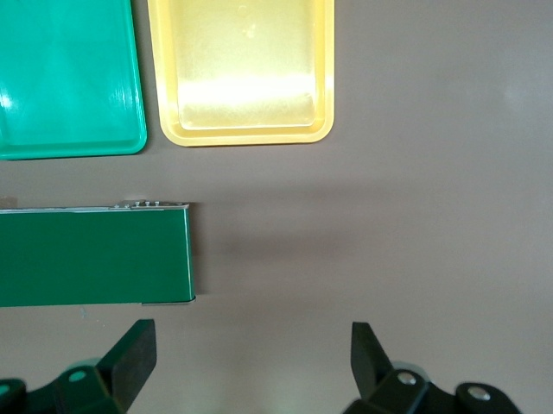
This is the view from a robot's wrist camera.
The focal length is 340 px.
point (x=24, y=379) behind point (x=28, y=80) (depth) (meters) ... 0.108
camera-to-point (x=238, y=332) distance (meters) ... 0.615
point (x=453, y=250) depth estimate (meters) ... 0.597
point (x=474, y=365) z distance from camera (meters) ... 0.651
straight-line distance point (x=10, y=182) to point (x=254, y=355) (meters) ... 0.513
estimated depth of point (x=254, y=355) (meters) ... 0.627
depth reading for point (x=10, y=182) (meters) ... 0.539
